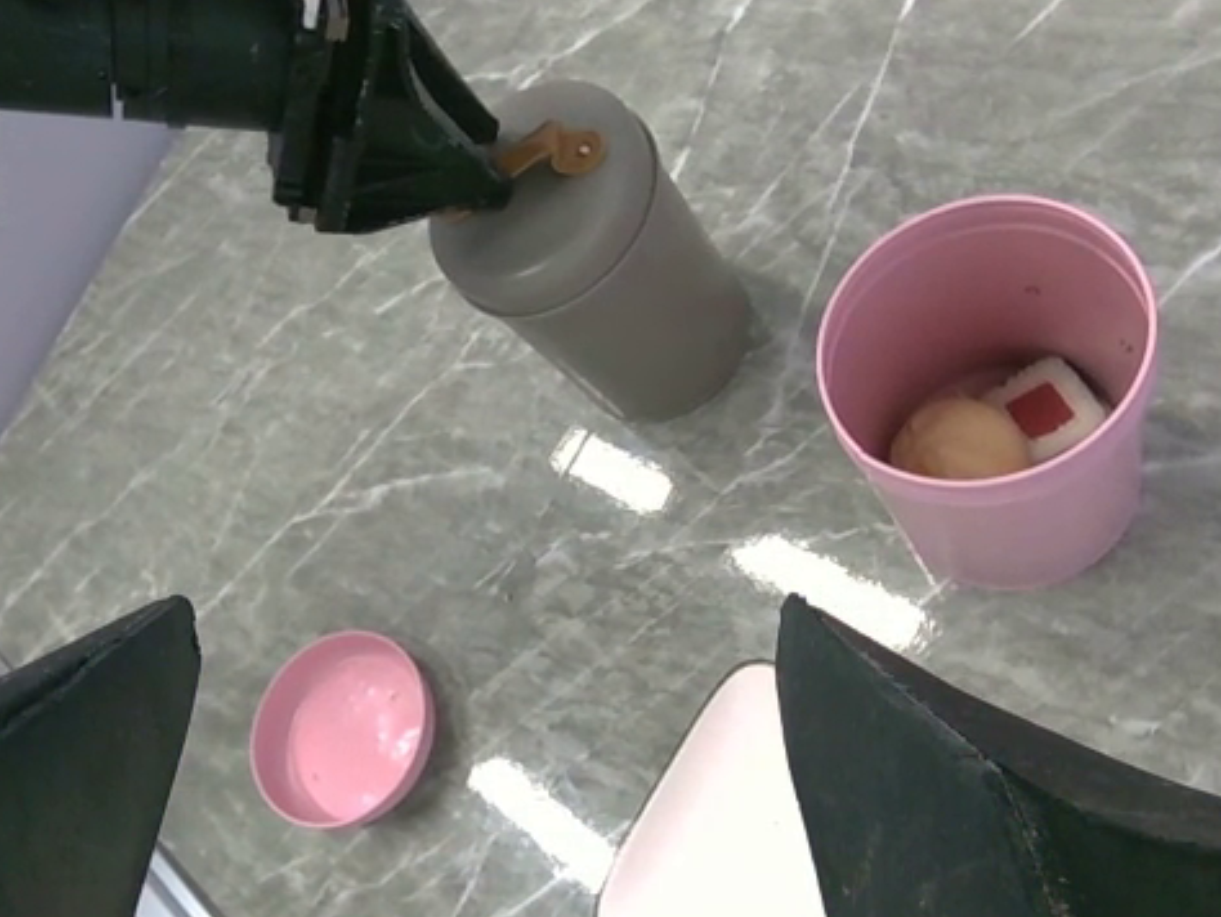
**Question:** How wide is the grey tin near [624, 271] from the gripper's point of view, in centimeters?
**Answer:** About 9.9 centimeters.

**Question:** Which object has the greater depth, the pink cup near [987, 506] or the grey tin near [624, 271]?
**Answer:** The grey tin.

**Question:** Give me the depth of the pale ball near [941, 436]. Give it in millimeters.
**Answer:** About 430 millimeters.

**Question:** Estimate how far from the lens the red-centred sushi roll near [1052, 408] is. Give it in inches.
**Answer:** About 17.1 inches.

